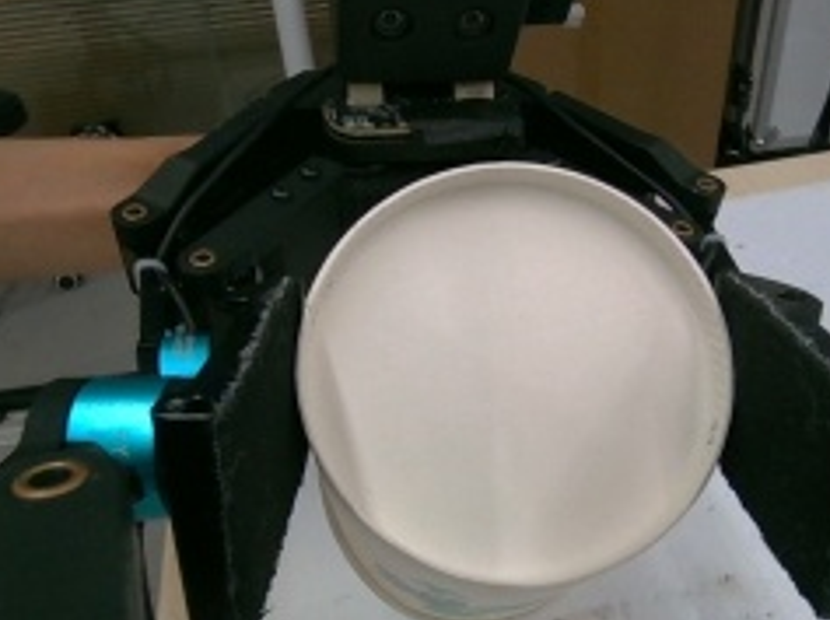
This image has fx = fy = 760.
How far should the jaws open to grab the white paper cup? 54mm
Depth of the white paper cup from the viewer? 97mm
